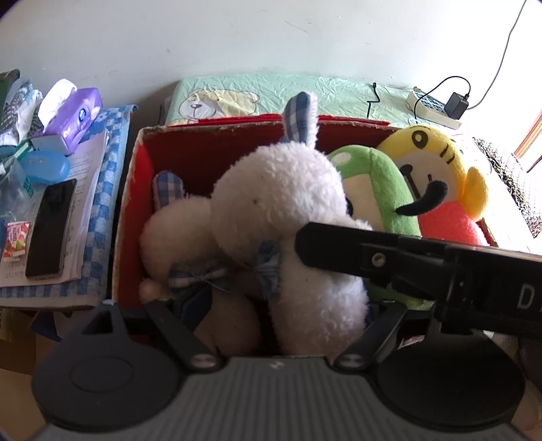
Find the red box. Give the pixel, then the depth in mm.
135,189, 152 mm
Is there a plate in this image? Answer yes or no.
No.
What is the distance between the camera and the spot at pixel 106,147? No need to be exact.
342 mm.
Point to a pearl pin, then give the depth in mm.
I don't see any pearl pin in this image.
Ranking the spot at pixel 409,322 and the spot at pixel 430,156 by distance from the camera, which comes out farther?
The spot at pixel 430,156.
